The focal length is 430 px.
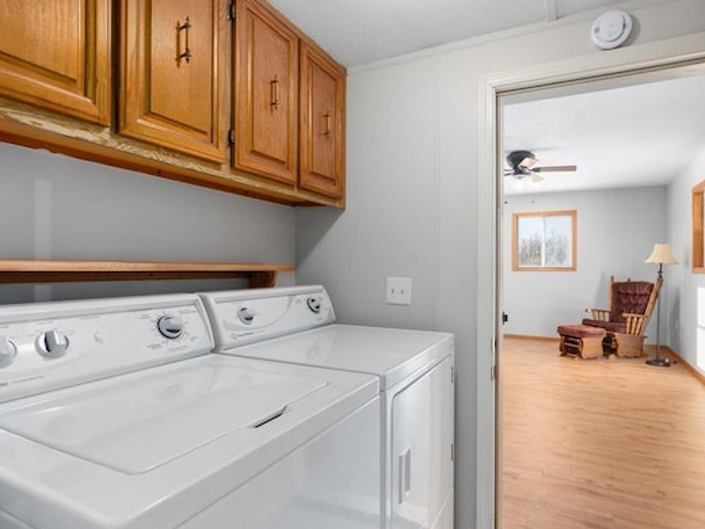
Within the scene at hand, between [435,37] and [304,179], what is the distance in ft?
2.62

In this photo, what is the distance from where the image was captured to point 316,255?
2.16 meters

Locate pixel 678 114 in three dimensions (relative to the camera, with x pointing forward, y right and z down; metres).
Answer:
(3.31, 2.58, -1.18)

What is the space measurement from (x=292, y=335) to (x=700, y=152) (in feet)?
16.2

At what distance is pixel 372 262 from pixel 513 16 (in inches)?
44.6

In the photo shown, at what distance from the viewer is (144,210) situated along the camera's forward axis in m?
1.50

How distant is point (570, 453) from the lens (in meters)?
2.68

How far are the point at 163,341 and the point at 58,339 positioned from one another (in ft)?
0.86

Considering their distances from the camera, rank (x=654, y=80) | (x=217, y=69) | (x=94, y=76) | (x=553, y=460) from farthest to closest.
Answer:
1. (x=553, y=460)
2. (x=654, y=80)
3. (x=217, y=69)
4. (x=94, y=76)

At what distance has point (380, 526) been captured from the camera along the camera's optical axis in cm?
107

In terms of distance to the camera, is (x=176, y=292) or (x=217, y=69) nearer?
(x=217, y=69)

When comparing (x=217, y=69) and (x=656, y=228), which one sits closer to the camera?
(x=217, y=69)

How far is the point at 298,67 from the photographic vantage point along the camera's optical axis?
1.72m

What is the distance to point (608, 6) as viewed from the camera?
5.02 feet

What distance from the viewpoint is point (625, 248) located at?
6278 mm

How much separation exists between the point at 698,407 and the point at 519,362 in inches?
76.8

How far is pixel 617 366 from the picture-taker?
5.02m

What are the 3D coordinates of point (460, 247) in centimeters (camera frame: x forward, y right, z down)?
(181, 46, -7)

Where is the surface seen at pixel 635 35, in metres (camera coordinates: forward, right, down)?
(1.51, 1.01, -0.81)

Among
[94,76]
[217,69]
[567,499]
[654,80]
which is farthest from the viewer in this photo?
[567,499]

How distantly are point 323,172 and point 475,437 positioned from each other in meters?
1.29

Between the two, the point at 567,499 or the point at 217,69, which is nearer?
the point at 217,69

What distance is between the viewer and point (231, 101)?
1.40 meters
